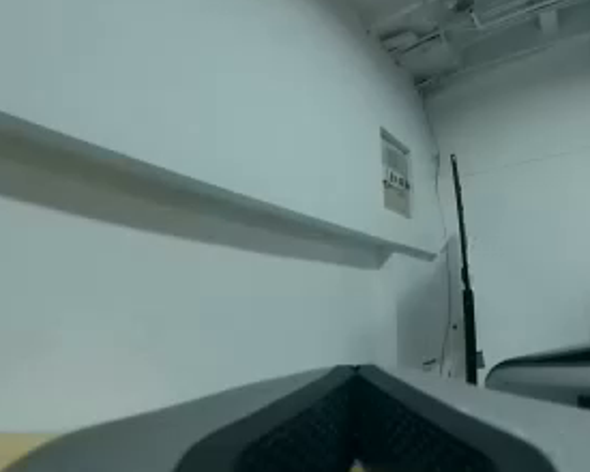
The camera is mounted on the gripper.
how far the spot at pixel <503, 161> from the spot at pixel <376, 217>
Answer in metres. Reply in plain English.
Roughly 1.20 m in a straight line.
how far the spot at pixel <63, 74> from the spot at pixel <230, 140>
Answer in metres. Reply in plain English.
Roughly 0.54 m in a straight line.
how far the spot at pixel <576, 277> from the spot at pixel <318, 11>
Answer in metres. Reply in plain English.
Roughly 2.27 m in a straight line.
